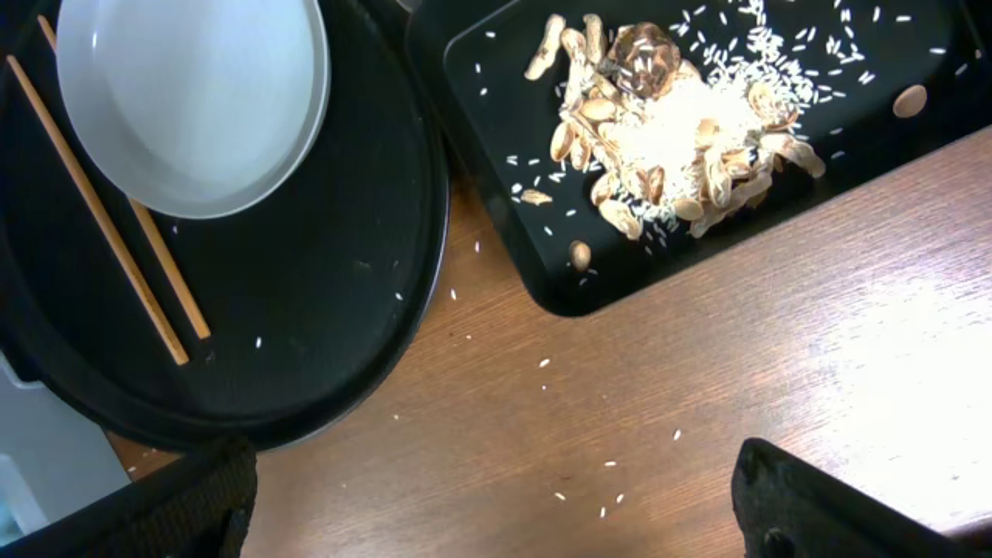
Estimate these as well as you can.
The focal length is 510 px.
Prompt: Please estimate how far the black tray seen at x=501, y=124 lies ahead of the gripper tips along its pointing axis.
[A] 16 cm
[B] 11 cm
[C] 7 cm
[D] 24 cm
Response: D

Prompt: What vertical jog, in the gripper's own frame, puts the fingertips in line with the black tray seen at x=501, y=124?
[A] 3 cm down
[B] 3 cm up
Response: B

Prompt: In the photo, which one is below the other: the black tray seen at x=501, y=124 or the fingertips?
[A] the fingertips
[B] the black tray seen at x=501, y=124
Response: A

